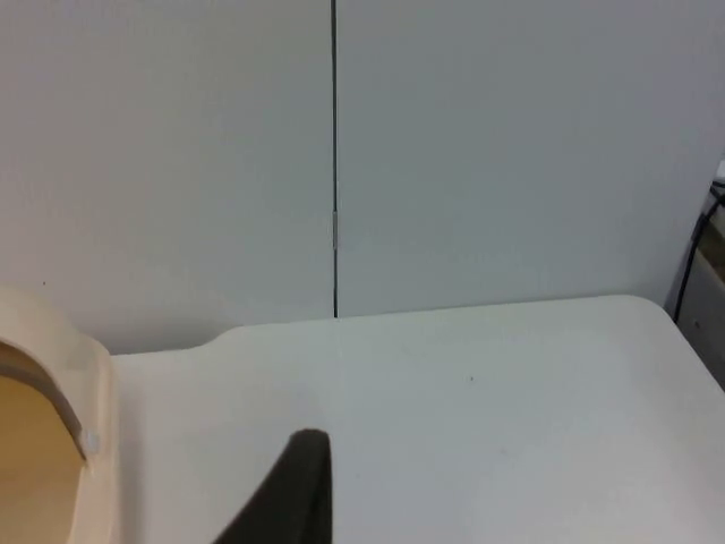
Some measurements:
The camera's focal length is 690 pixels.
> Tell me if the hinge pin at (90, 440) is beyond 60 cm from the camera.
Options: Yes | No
No
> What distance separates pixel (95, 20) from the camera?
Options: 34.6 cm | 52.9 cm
52.9 cm
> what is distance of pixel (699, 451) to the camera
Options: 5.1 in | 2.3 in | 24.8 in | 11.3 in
24.8 in
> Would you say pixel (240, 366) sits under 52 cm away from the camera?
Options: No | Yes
No
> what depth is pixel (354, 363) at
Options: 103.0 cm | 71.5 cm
71.5 cm
